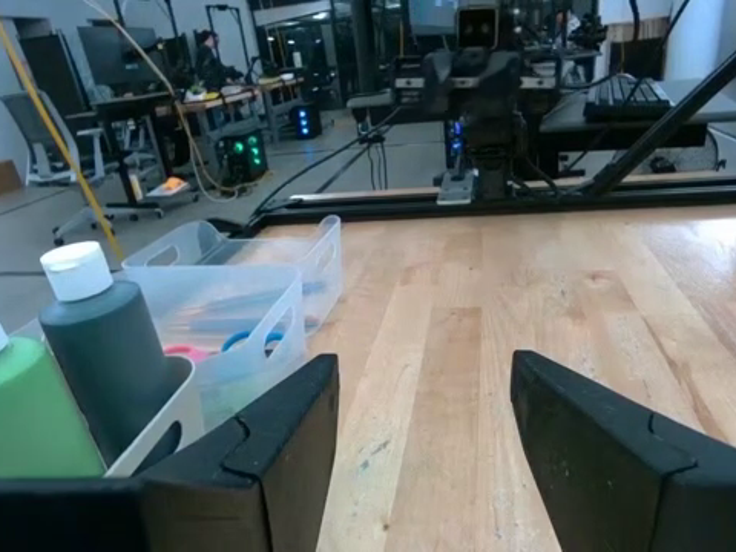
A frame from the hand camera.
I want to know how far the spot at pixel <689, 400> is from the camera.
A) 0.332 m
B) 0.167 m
A)
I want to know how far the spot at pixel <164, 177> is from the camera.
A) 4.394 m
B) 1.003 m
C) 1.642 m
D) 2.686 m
A)
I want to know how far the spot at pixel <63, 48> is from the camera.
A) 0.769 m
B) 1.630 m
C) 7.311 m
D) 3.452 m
D)
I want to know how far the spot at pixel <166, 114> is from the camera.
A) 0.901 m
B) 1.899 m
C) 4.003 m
C)
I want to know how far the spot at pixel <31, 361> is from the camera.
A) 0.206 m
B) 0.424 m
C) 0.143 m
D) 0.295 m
A)
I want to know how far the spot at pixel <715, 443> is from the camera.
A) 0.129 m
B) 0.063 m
B)
